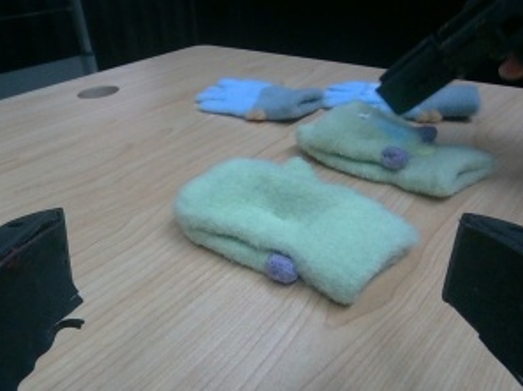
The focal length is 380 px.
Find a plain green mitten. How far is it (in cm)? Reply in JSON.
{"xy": [287, 224], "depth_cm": 18.8}
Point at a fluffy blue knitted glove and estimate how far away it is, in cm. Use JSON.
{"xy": [254, 101], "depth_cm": 36.2}
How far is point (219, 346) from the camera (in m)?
0.154
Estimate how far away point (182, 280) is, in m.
0.186
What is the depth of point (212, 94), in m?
0.397
